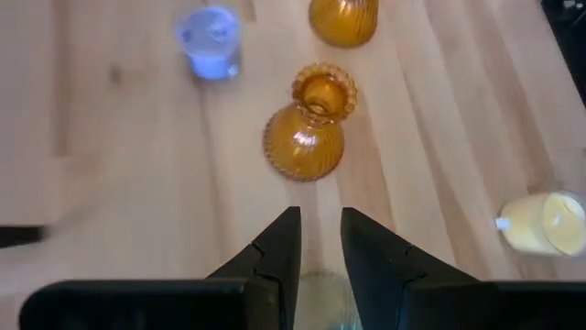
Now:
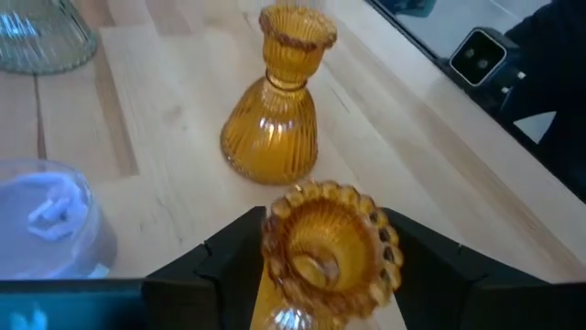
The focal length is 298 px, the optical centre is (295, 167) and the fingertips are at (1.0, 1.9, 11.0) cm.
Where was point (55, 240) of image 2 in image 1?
[220, 43]
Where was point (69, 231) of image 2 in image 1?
[226, 40]
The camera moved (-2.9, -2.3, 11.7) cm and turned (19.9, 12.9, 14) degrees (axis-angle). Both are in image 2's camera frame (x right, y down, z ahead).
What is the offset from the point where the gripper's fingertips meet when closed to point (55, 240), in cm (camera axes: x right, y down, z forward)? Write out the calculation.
Match in image 1: (220, 43)
Lens distortion: small
With the camera's turn undone = (220, 43) rotated by (-19.9, -12.9, -14) degrees = (135, 177)
Parallax in x = 135 - 55 = 80 px
Pixels from centre = 135 - 295 = -160 px
Depth = (focal length * move right - pixels from centre * move ahead) / parallax = (298 * (-2.9) - (-160) * 11.7) / 80 = (-864.2 - (-1872)) / 80 = 1007.8 / 80 = 12.6 cm
Right of the camera: about -10.3 cm
Down from the camera: about 3.1 cm
From the fingertips = (right, down, depth) - fingertips = (-10.3, 3.1, 12.6) - (1.0, 1.9, 11.0) = (-11.3, 1.2, 1.6) cm
Between the fingers? no
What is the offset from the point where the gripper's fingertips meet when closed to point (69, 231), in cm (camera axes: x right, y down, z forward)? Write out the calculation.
Match in image 1: (226, 40)
Lens distortion: small
With the camera's turn undone = (226, 40) rotated by (-19.9, -12.9, -14) degrees = (141, 172)
Parallax in x = 141 - 69 = 72 px
Pixels from centre = 141 - 295 = -154 px
Depth = (focal length * move right - pixels from centre * move ahead) / parallax = (298 * (-2.9) - (-154) * 11.7) / 72 = (-864.2 - (-1801.8)) / 72 = 937.6 / 72 = 13.0 cm
Right of the camera = (x - centre x) * depth / focal length = (69 - 295) * 13.0 / 298 = -9.9 cm
Down from the camera = (y - centre y) * depth / focal length = (231 - 167) * 13.0 / 298 = 2.8 cm
From the fingertips = (right, down, depth) - fingertips = (-9.9, 2.8, 13.0) - (1.0, 1.9, 11.0) = (-10.9, 0.9, 2.0) cm
Between the fingers? no
